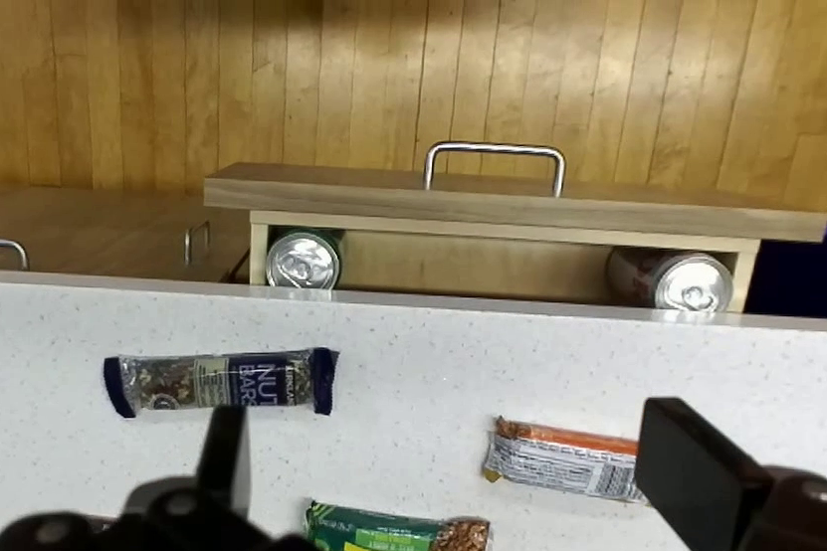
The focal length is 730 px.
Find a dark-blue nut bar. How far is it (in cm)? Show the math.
Position in the image: (220, 383)
Edges: (104, 385), (333, 380)
Size in pixels = √((333 − 104)² + (385 − 380)²) = 229 px
True size ≈ 16.2 cm
Depth = focal length × true size / size in pixels = 730 × 16.2 / 229 = 51.6 cm
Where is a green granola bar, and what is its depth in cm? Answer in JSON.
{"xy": [400, 540], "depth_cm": 51.6}
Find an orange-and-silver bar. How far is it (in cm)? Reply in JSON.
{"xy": [563, 461], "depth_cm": 48.7}
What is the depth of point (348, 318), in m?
0.49
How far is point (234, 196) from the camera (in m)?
0.52
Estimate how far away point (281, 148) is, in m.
1.28
